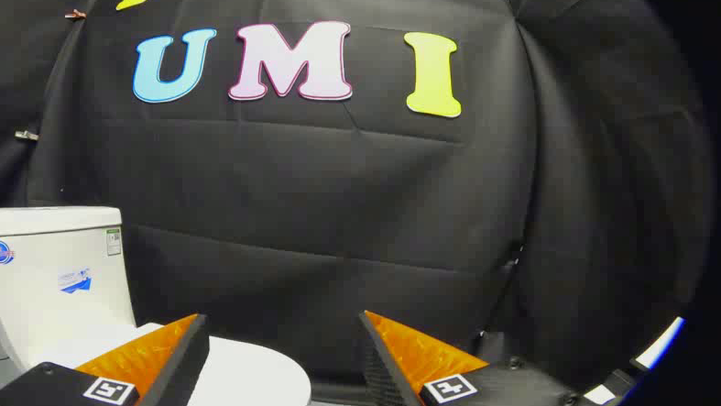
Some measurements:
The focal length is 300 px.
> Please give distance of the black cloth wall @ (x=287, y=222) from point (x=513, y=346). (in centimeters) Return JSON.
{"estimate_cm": 80.5}
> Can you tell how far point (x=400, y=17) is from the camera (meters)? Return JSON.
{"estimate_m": 0.828}
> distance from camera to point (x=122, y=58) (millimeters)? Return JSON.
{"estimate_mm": 779}
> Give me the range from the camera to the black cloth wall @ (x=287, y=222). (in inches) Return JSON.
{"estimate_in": 30.6}
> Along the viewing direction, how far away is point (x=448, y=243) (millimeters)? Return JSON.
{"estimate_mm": 790}
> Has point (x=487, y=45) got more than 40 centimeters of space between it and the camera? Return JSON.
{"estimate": true}
